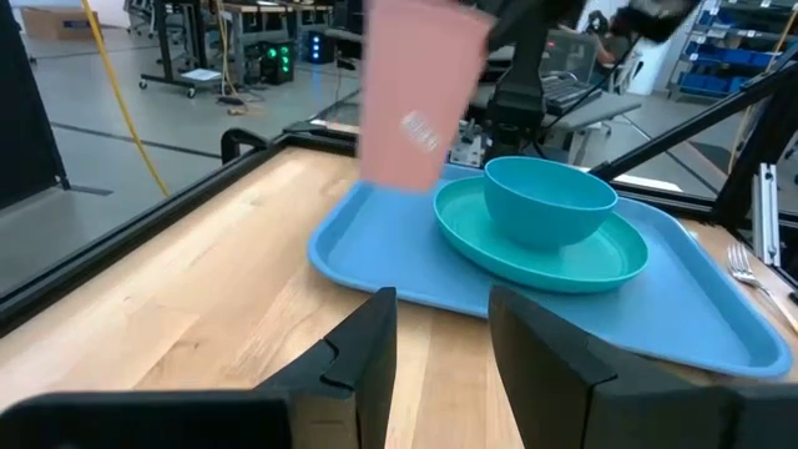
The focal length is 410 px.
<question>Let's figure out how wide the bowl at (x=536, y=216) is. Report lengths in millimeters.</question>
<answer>131 mm</answer>
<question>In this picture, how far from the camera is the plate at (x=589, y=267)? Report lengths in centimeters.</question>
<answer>Depth: 45.8 cm.</answer>
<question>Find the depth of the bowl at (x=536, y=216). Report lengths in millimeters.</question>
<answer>The camera is 427 mm from the bowl at (x=536, y=216).</answer>
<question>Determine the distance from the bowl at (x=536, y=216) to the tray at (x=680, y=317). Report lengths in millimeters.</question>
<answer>Best guess: 176 mm.</answer>
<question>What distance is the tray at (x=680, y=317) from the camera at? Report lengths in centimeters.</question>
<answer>It's roughly 40.7 cm from the lens.</answer>
